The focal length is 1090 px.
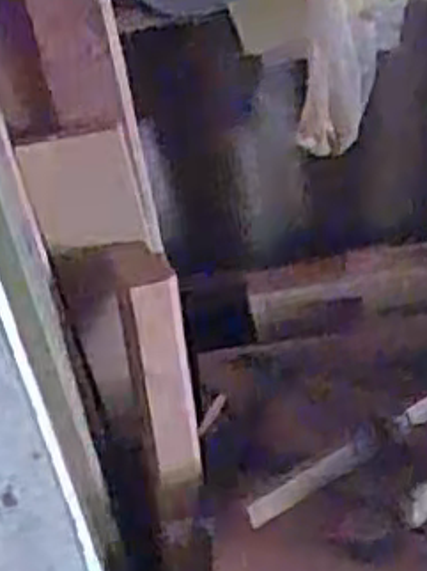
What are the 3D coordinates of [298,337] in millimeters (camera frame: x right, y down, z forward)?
(112, 69, 1427)

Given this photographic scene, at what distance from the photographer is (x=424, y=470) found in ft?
3.881

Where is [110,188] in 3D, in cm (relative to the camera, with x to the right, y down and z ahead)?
(-11.6, -10.8, 124.4)

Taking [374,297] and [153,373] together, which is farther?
[374,297]

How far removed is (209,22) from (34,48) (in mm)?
192

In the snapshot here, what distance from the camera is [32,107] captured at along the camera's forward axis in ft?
3.700

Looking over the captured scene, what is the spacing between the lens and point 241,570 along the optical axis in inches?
50.08

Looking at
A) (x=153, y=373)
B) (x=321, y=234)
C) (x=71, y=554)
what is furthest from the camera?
(x=321, y=234)

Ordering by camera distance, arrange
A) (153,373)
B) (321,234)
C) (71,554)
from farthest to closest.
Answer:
(321,234)
(153,373)
(71,554)

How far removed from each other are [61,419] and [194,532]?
208 millimetres

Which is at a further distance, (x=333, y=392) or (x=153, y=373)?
(x=333, y=392)

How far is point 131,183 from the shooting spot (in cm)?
124.3

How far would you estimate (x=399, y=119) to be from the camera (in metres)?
1.273

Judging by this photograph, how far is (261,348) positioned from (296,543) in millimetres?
292

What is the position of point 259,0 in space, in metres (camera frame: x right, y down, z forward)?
(0.047, -0.288, 1.128)

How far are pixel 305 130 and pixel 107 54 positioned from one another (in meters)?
0.229

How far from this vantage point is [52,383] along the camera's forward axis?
48.26 inches

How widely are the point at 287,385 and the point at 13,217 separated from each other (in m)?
0.499

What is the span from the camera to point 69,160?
47.05 inches

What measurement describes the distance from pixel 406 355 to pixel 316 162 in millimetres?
288

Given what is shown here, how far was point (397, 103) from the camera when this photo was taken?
49.43 inches

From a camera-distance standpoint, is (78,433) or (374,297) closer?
(78,433)

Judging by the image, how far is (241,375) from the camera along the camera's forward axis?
56.91 inches
